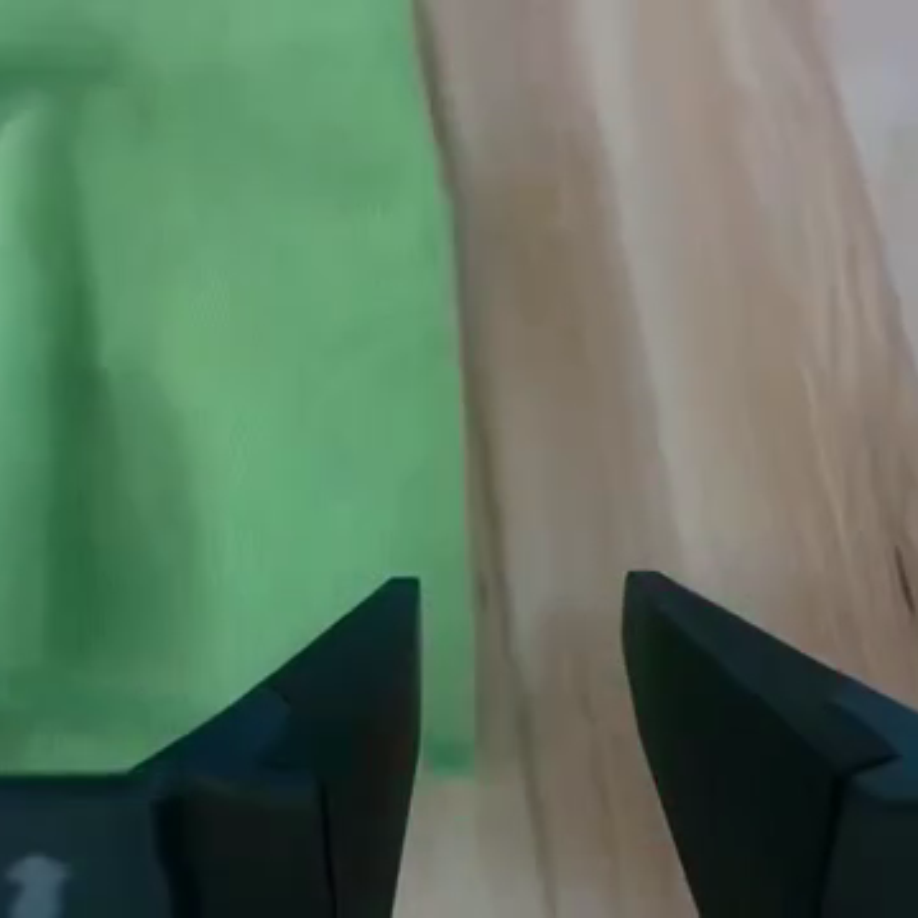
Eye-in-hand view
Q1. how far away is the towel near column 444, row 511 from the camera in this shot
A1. Approximately 155 mm

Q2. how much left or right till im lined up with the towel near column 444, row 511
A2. Left by 10 mm

